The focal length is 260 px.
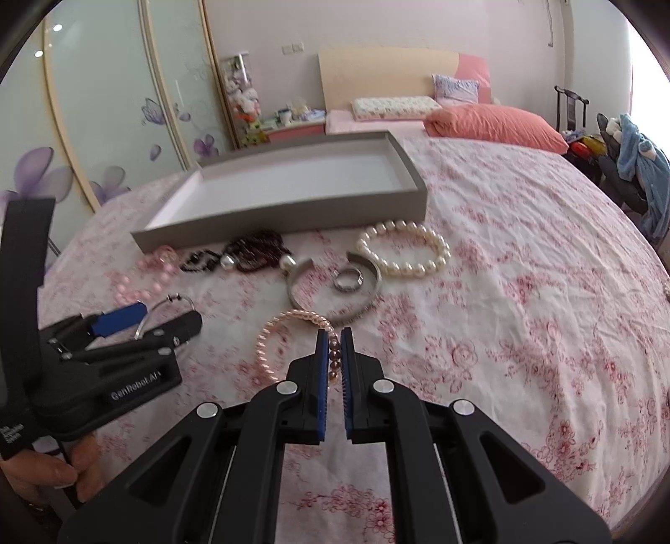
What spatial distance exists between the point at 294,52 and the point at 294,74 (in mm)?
212

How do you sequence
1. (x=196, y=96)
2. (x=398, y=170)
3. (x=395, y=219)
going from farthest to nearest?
(x=196, y=96) → (x=398, y=170) → (x=395, y=219)

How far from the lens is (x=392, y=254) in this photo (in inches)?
7.96

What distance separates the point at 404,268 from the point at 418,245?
0.118ft

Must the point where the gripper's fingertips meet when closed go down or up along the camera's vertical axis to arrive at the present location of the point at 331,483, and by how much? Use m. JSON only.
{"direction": "down", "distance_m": 0.067}

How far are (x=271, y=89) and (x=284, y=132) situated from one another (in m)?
0.517

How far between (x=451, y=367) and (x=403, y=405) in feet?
0.280

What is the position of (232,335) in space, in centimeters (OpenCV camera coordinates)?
(-7.0, 4.4, 16.5)

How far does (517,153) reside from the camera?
351 millimetres

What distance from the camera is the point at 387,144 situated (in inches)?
13.64

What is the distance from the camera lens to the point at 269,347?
156 millimetres

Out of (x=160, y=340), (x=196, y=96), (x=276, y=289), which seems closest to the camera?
(x=160, y=340)

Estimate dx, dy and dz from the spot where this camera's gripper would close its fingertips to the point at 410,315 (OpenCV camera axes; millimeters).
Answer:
(47, -8, 30)

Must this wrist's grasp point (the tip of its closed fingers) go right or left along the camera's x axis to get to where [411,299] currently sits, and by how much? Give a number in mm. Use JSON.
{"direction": "right", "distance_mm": 51}

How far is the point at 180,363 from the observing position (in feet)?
0.496

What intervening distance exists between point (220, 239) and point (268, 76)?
2.199m

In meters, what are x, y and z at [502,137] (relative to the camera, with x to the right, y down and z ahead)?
(0.744, -0.593, 0.853)

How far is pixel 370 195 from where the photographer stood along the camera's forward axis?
204 mm

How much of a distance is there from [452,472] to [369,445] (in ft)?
0.237

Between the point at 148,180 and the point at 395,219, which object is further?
the point at 148,180

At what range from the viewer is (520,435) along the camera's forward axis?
0.090 meters

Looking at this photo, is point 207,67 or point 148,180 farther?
point 207,67

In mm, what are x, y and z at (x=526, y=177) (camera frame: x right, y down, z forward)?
(280, -137, 281)

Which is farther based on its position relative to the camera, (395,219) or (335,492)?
(395,219)

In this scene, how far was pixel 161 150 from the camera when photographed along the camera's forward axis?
1134mm

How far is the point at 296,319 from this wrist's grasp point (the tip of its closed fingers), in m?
0.048

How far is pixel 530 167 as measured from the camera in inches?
12.13
